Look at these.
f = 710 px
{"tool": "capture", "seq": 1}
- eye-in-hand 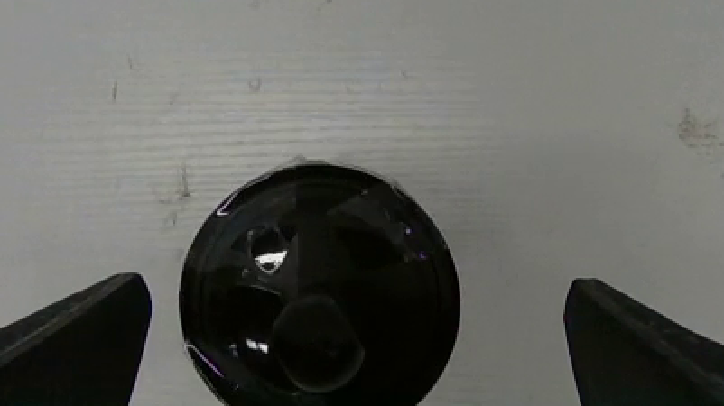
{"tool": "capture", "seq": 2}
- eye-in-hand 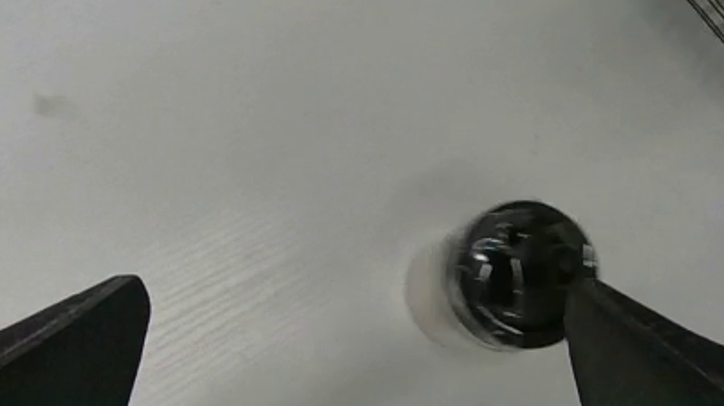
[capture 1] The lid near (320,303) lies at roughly 0.133 m from the camera.
